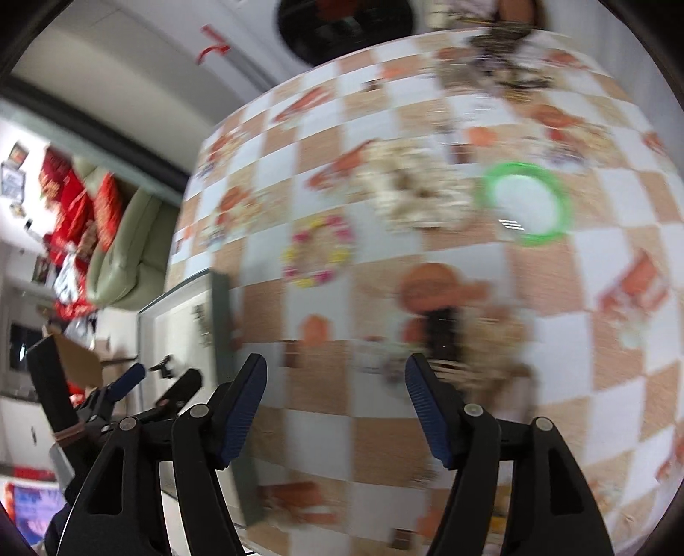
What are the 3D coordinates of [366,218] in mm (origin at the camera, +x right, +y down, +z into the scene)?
(28, -67, 234)

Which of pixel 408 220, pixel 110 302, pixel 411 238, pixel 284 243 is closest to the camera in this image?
pixel 408 220

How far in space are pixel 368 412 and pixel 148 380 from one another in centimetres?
35.1

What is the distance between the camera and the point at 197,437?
0.199ft

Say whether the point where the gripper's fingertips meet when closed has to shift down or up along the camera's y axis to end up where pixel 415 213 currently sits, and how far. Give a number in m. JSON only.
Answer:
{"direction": "up", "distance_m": 0.095}

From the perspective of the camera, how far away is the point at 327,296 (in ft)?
0.768

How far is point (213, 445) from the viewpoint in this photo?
63 mm

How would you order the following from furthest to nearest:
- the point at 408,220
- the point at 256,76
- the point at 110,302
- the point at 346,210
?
the point at 110,302, the point at 256,76, the point at 346,210, the point at 408,220

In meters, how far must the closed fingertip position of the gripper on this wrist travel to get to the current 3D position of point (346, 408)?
0.094

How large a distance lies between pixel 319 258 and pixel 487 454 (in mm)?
216

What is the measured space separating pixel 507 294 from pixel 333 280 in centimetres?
14.7

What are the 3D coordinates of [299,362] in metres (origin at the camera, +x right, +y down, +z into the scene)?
(-0.032, 0.063, 0.232)

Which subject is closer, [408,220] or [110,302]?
[408,220]

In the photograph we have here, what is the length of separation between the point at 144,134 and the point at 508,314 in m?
1.130

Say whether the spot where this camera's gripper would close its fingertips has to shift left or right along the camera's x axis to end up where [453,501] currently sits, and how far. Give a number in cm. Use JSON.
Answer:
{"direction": "right", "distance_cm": 2.6}

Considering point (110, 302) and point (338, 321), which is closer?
point (338, 321)

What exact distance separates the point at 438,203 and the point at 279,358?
19.6 centimetres

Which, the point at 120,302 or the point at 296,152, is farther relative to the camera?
the point at 120,302

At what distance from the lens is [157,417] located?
5.27 inches

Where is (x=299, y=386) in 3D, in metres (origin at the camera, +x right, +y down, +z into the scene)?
(-0.033, 0.085, 0.226)

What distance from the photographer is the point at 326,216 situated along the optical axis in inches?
10.03

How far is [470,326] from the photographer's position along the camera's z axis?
174 millimetres

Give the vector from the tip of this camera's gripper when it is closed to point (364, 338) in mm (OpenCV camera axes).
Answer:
(22, 1, 80)

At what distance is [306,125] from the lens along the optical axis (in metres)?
0.308

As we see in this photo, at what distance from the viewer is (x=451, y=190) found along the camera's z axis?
182 millimetres

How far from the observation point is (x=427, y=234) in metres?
0.204

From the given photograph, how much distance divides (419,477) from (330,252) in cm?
21.1
